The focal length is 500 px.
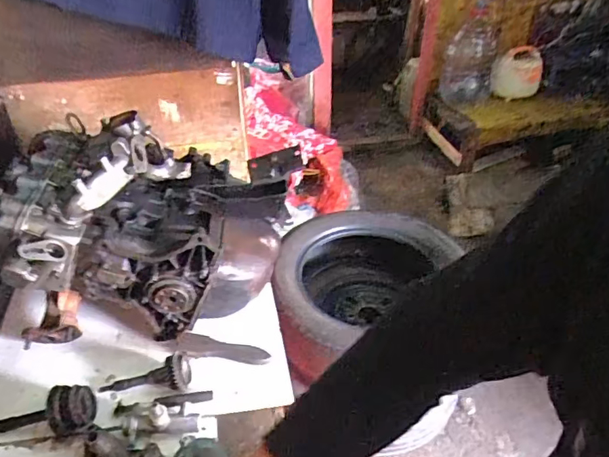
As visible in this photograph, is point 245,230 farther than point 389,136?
No

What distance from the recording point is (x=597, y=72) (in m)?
2.42

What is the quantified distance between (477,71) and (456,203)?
1.918 feet

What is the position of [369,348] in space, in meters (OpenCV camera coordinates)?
(0.060, 0.114, 0.477)

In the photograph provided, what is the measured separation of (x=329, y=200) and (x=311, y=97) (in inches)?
28.10

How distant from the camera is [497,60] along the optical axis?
229.1 centimetres

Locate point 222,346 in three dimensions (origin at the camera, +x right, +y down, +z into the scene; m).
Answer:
(-0.152, 0.217, 0.906)

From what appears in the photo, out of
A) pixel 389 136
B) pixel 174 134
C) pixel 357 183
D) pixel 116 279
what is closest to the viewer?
pixel 116 279

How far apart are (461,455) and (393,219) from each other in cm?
69.1

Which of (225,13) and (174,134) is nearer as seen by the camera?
(225,13)

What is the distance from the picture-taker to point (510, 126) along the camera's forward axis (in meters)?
2.38

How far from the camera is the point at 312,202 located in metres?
2.22

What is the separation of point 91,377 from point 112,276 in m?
0.21

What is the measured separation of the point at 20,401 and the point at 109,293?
0.792 ft

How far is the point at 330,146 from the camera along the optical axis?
2.22 meters

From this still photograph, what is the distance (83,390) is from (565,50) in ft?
8.04

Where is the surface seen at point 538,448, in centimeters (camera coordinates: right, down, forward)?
(66.8, 63.2, 149.0)

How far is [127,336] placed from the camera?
0.94 m

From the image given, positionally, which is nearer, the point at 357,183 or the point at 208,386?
the point at 208,386

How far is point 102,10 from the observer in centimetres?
88.8

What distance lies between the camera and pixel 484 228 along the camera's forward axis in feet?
7.08

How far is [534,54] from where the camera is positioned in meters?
2.35

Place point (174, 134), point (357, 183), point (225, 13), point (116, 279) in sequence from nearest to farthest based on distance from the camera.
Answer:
point (116, 279) → point (225, 13) → point (174, 134) → point (357, 183)
